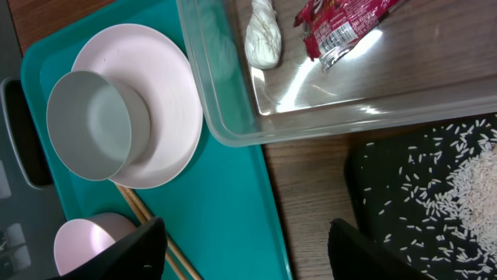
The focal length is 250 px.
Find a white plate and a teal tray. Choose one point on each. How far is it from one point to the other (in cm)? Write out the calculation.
White plate: at (130, 54), depth ≈ 29.7 cm
Teal tray: at (214, 206), depth ≈ 29.8 cm
Offset in the image plane ≈ 20.6 cm
Depth offset = 29.8 - 29.7 = 0.1 cm
Straight-line distance = √(offset in the image plane² + depth offset²) = √(20.6² + 0.1²) = 20.6 cm
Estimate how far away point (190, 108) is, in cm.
28.3
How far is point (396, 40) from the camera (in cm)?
22.1
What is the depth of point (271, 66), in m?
0.236
